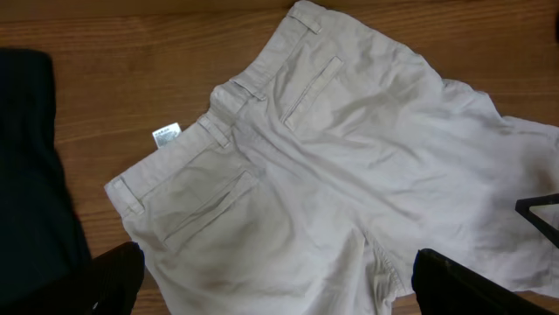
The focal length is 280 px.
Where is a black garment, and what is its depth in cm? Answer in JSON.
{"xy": [44, 245], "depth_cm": 34.6}
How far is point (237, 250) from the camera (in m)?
0.386
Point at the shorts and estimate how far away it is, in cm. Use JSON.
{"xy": [350, 163], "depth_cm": 41.2}
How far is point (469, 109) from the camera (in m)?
0.436
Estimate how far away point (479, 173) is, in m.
0.428
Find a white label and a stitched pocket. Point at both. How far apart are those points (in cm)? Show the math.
White label: pixel (166, 134), depth ≈ 39.3 cm
Stitched pocket: pixel (319, 82), depth ≈ 42.0 cm
Offset in the image plane ≈ 23.0 cm
Depth offset = 42.0 − 39.3 = 2.7 cm
Total distance = √(offset in the image plane² + depth offset²) = √(23.0² + 2.7²) = 23.2 cm
